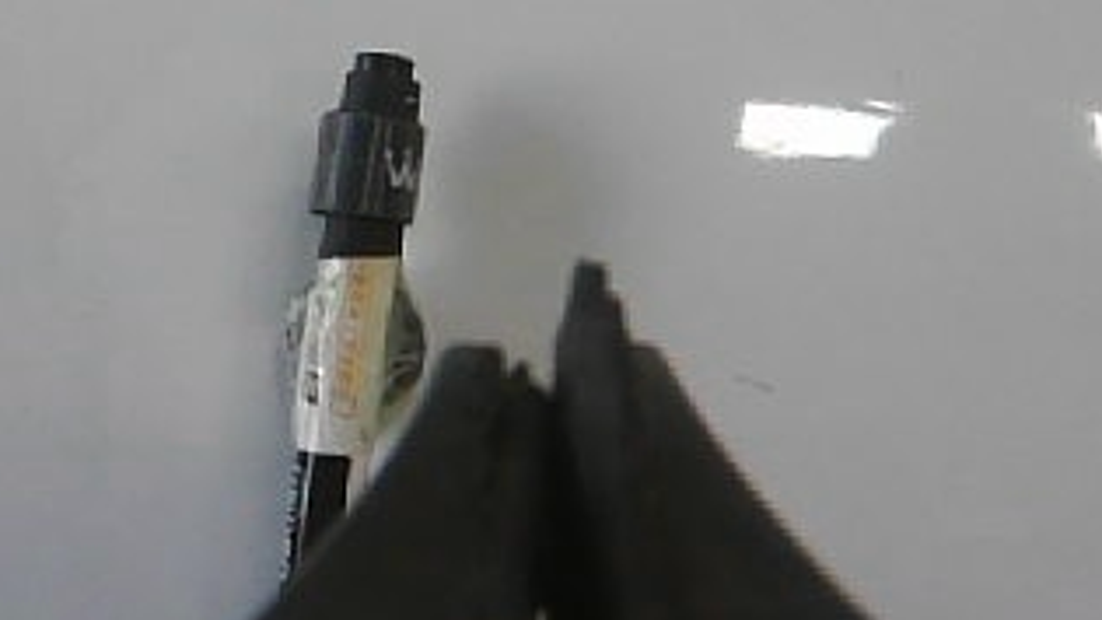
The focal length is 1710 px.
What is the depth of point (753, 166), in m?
0.371
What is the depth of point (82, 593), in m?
0.368
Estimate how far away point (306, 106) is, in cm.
37.5
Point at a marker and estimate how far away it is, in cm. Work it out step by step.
Pixel: (351, 373)
Endpoints: (302, 310), (414, 318)
Size in the image = sqrt((414 - 302)**2 + (318 - 310)**2) = 112 px
Physical size ~ 2.3 cm
Distance from the camera = focal length * physical size / size in the image = 1710 * 2.3 / 112 = 35.1 cm
